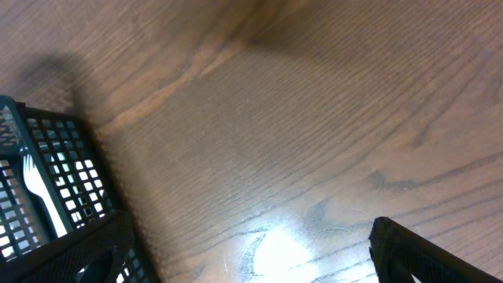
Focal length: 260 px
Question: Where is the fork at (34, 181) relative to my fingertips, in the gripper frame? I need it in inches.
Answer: 10.4 inches left / 4.0 inches down / 7.4 inches forward

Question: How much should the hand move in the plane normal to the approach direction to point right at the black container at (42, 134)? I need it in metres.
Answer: 0.199 metres left / 0.024 metres down

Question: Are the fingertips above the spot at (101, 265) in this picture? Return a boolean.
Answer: true

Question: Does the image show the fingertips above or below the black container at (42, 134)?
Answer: below

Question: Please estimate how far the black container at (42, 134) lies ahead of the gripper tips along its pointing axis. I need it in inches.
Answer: around 5.9 inches

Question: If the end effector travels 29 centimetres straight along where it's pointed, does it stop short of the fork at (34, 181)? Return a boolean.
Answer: false

